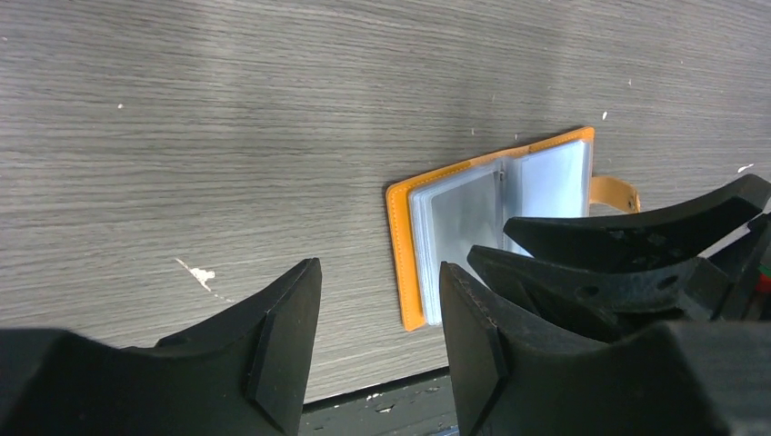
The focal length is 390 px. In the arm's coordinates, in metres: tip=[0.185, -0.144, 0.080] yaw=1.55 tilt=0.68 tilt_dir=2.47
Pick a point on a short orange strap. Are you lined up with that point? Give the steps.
Short orange strap: pixel (615, 193)
Going straight down, the gripper lands at: (320, 212)
Error right in the image ≈ 0.217 m
Error up in the image ≈ -0.010 m (as if seen from straight overhead; perspective puts the point's pixel above the landing spot)
Image right, in the arm's axes = (cos(yaw), sin(yaw)) = (cos(1.55), sin(1.55)) = (0.021, 1.000)
Image up, in the arm's axes = (-sin(yaw), cos(yaw)) = (-1.000, 0.021)
Move = error right × image right + error up × image up = 0.217 × (0.021, 1.000) + (-0.010) × (-1.000, 0.021) = (0.015, 0.217) m
Target = tip + move = (0.185, -0.144) + (0.015, 0.217) = (0.200, 0.073) m
Distance to move = √(0.015² + 0.217²) = 0.218 m
Lined up (within 0.02 m)? 0.218 ≥ 0.02, so no
